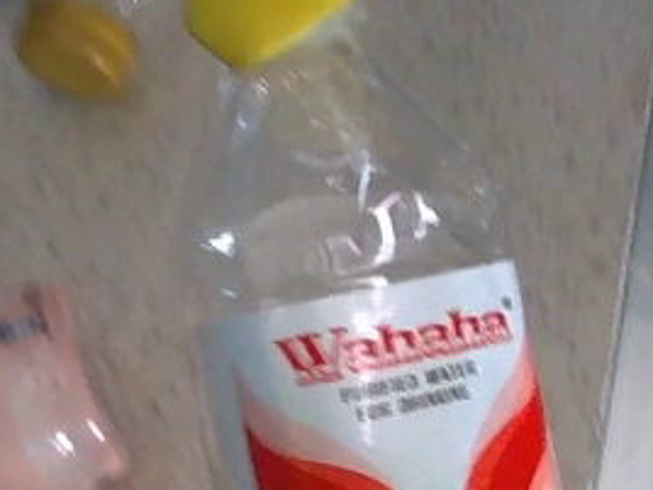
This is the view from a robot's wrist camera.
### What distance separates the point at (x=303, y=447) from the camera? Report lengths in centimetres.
14.9 cm.

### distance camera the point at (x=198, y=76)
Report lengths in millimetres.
350 mm.

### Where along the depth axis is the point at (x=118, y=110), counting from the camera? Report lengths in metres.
0.346 m.

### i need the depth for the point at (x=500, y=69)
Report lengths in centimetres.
34.5 cm.

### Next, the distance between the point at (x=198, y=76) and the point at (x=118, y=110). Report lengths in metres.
0.032 m.

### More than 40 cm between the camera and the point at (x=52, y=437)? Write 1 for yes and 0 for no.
0

